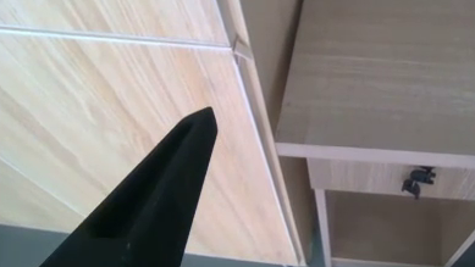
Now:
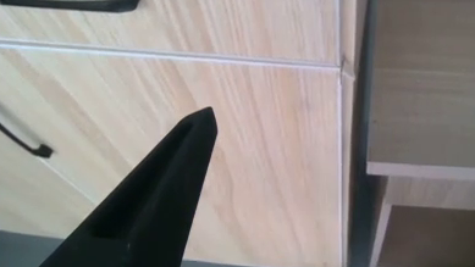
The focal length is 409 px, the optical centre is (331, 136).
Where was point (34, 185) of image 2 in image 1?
out of view
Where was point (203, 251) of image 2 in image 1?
hidden
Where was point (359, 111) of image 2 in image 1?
[278, 95]
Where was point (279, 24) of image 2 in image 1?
[162, 3]
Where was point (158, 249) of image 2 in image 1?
on the gripper
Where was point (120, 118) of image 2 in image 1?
[42, 100]
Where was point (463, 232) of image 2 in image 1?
[420, 224]
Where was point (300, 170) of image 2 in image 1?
[226, 153]
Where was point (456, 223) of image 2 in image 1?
[413, 215]
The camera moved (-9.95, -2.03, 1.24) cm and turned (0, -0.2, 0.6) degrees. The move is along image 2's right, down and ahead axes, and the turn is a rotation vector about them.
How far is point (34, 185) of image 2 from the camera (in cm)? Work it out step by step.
Same point in image 1: out of view, so can't triangulate
Depth ≈ 75.2 cm
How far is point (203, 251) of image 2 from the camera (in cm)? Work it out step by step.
Same point in image 1: hidden, so can't triangulate
Depth ≈ 96.0 cm
